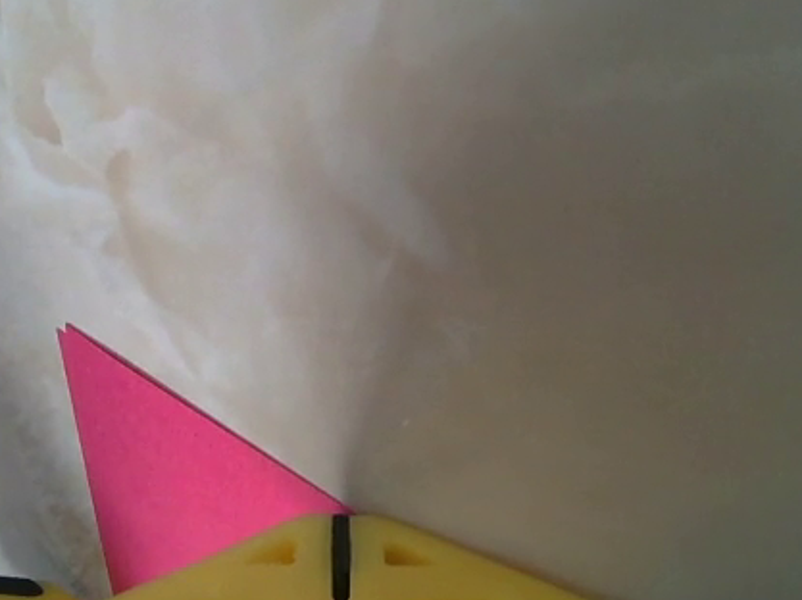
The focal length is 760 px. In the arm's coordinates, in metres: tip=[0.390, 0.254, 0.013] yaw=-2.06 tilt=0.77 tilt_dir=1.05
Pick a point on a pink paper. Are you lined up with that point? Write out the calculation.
Pink paper: at (183, 489)
Going straight down, the gripper lands at: (358, 543)
Error right in the image ≈ -0.039 m
Error up in the image ≈ -0.013 m (as if seen from straight overhead; perspective puts the point's pixel above the landing spot)
Image right, in the arm's axes = (cos(yaw), sin(yaw)) = (cos(-2.06), sin(-2.06)) = (-0.470, -0.883)
Image up, in the arm's axes = (-sin(yaw), cos(yaw)) = (0.883, -0.470)
Move = error right · image right + error up · image up = -0.039 · (-0.470, -0.883) + (-0.013) · (0.883, -0.470) = (0.007, 0.041) m
Goal = tip + move = (0.390, 0.254) + (0.007, 0.041) = (0.397, 0.295) m
Distance to move = √(0.007² + 0.041²) = 0.042 m
Lined up (within 0.02 m)? 0.042 ≥ 0.02, so no
